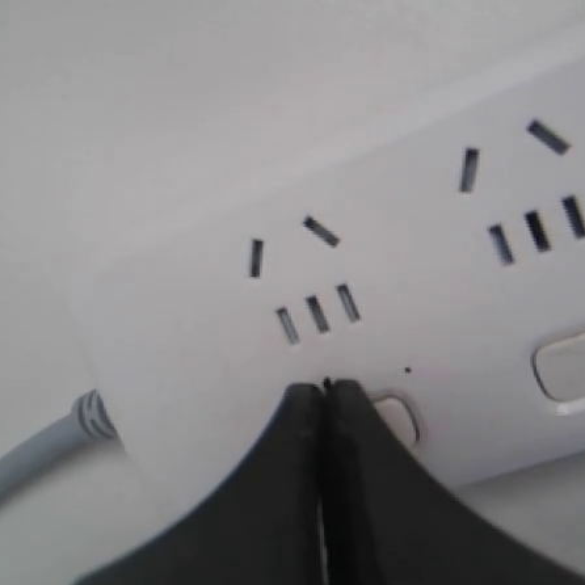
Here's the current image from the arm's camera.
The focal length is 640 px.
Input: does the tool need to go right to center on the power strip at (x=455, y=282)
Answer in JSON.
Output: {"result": true}
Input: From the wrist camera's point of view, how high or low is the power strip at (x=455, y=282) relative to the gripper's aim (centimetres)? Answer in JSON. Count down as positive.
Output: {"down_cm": -3}
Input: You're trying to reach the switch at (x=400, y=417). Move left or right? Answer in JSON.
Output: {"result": "right"}
